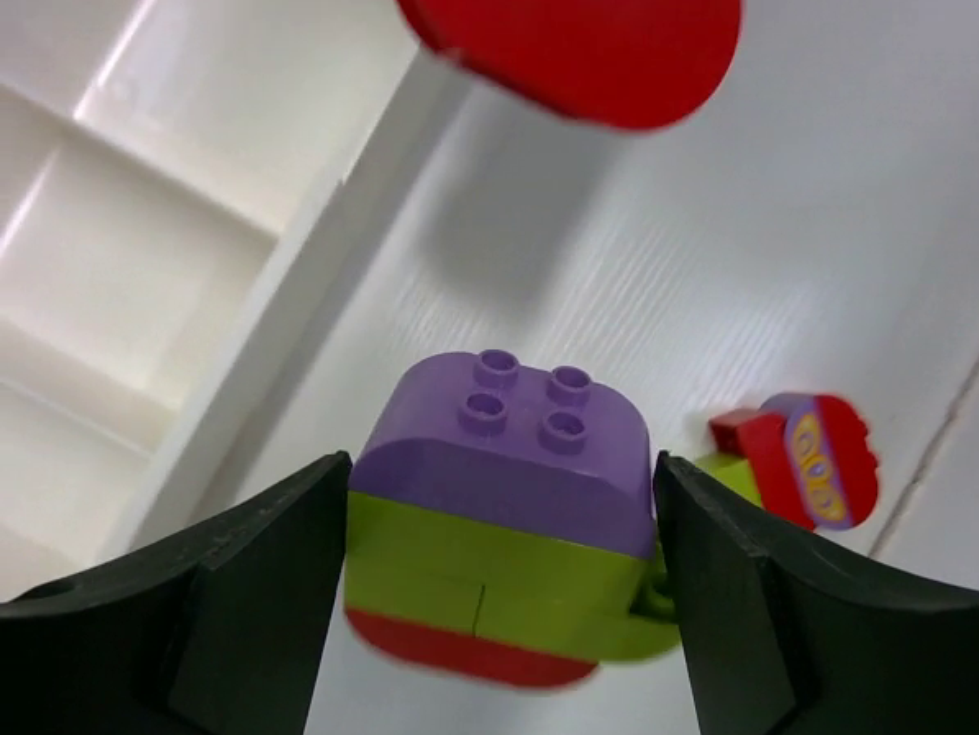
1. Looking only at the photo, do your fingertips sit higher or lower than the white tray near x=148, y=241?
lower
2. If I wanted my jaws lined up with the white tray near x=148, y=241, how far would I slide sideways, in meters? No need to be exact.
0.16 m to the left
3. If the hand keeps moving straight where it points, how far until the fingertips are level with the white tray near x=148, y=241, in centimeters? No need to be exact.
14 cm
